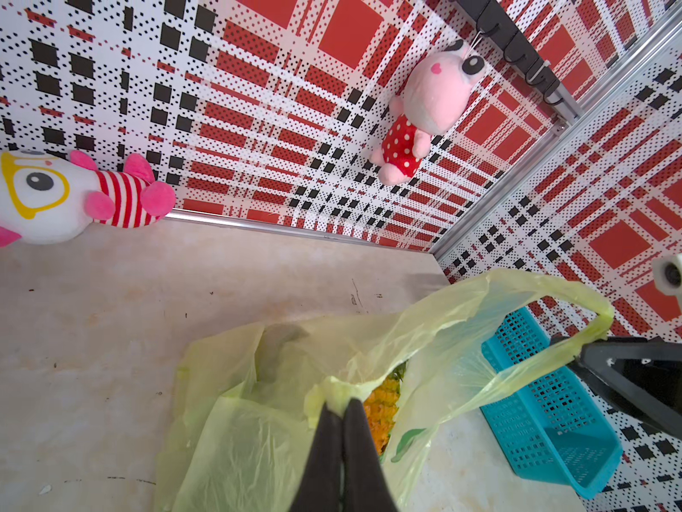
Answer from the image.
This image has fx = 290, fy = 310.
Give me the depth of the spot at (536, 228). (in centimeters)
Approximately 71.7 centimeters.
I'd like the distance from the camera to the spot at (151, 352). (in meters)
Approximately 0.342 meters.
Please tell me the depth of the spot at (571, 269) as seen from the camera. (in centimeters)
Approximately 65.4 centimeters.
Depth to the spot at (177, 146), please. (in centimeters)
Approximately 44.0 centimeters.
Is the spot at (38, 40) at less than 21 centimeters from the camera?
No.
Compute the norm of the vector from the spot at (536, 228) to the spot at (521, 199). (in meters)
Approximately 0.081 meters.
